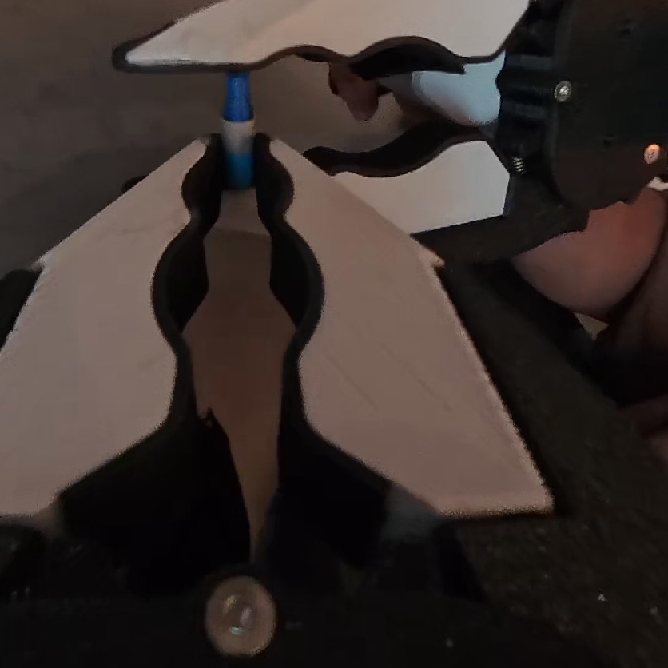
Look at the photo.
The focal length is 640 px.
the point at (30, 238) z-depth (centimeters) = 17.6
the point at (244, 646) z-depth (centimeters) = 5.8
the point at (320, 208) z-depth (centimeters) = 10.6
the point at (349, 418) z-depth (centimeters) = 7.7
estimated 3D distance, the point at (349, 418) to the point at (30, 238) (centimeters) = 13.9
